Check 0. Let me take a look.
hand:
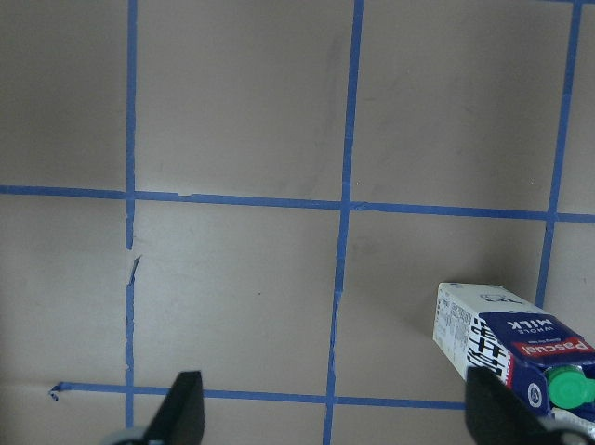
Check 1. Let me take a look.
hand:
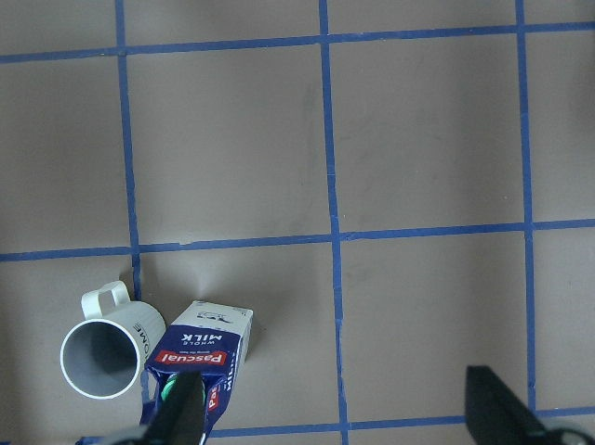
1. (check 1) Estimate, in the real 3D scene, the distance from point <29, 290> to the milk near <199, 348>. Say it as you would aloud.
two hundred eighty-five millimetres
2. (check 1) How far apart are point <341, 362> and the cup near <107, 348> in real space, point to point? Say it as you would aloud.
two hundred eighty-four millimetres
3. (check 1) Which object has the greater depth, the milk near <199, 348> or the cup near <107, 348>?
the cup
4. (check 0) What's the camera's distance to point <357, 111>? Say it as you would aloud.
four hundred eighty-one millimetres
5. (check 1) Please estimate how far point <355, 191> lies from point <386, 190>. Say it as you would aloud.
thirty-eight millimetres
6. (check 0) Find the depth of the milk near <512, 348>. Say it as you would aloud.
three hundred forty-seven millimetres
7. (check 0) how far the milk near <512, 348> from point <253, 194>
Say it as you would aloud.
two hundred ninety-eight millimetres
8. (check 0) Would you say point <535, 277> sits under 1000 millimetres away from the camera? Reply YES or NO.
YES
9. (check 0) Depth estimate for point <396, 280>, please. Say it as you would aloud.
five hundred eight millimetres
